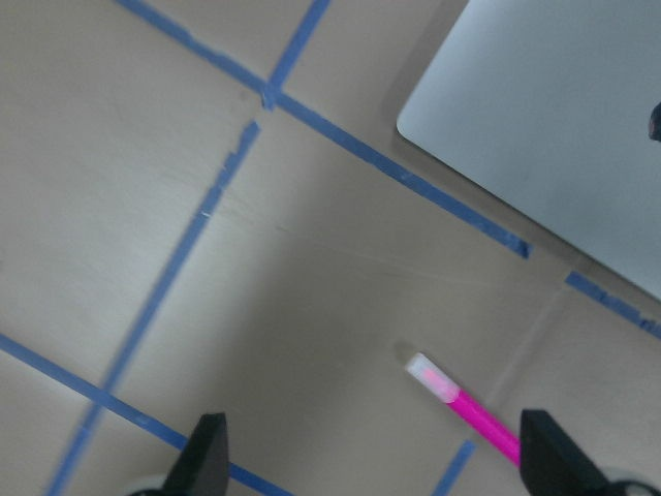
Query: the spot at x=130, y=316 further than 30 in from cam
Yes or no?
Result: no
Query: How far does the spot at x=265, y=233 lie from the point of view of this shot?
Result: 12.8 in
Query: Tell me the distance from the viewpoint to the spot at x=210, y=353.
Result: 13.1 in
Query: What is the distance between the camera and the spot at x=35, y=280?
Result: 12.8 in
